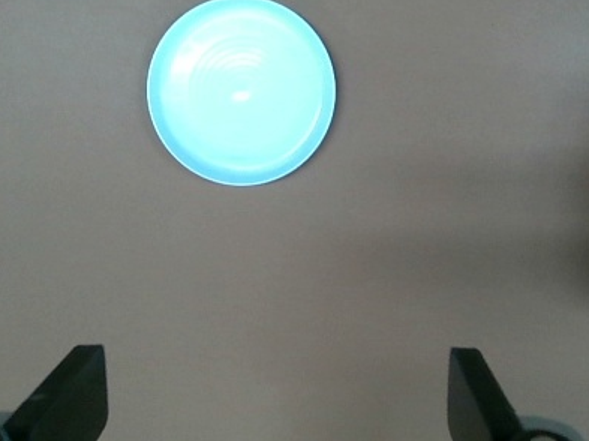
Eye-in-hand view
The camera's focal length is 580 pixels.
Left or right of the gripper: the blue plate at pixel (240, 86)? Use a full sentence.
The blue plate at pixel (240, 86) lies to the gripper's left.

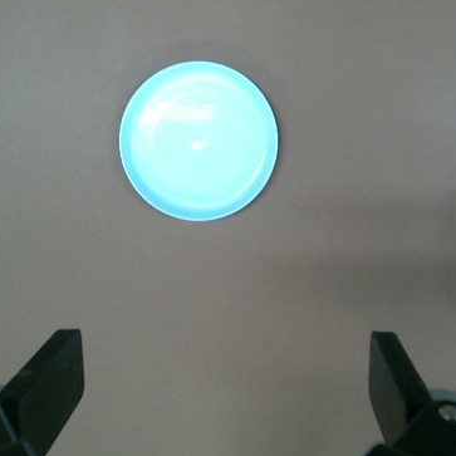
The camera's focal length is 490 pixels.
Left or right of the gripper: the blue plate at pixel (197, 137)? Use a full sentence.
The blue plate at pixel (197, 137) lies to the gripper's left.

